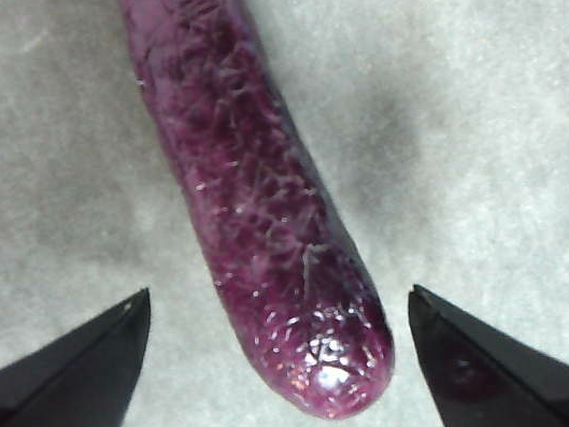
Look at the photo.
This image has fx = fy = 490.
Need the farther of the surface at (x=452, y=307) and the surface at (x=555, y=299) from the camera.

It's the surface at (x=555, y=299).

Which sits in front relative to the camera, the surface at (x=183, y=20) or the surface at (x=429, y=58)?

The closer one is the surface at (x=183, y=20).

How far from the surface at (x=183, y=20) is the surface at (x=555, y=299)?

They're about 15.2 cm apart.

